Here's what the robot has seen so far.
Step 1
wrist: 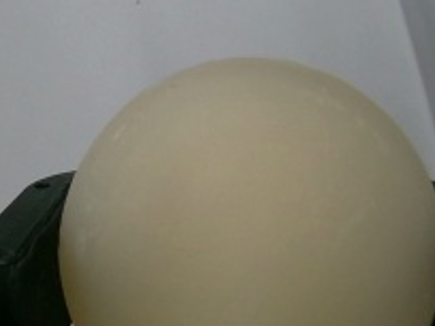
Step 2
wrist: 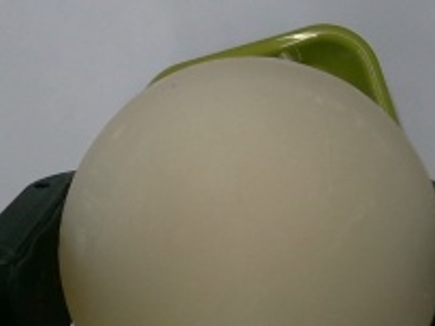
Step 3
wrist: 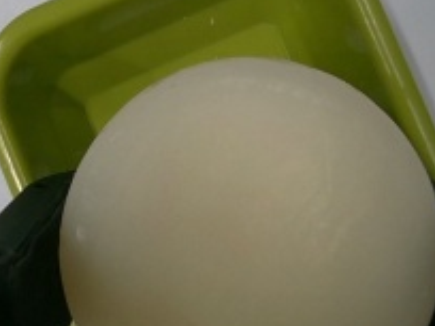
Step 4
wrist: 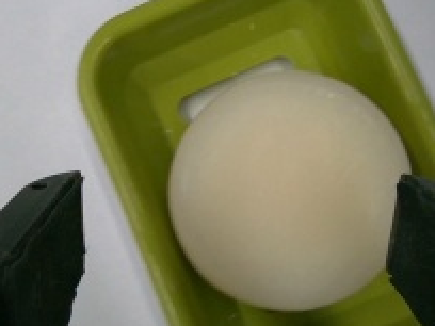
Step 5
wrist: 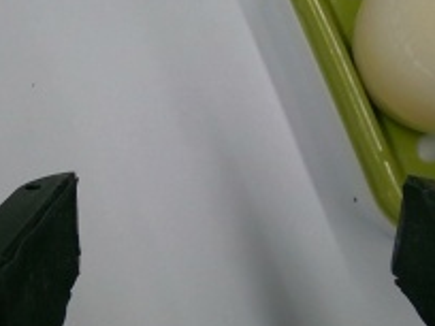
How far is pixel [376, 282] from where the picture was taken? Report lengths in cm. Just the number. 17.6
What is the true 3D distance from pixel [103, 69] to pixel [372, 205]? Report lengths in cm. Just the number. 12.1
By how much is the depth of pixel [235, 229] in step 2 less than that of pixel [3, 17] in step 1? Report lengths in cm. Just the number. 10.6
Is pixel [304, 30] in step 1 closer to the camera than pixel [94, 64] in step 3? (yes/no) No.
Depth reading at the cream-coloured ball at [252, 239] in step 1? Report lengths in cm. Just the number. 6.2
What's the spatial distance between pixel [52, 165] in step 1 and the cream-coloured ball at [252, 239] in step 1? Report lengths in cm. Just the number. 12.5
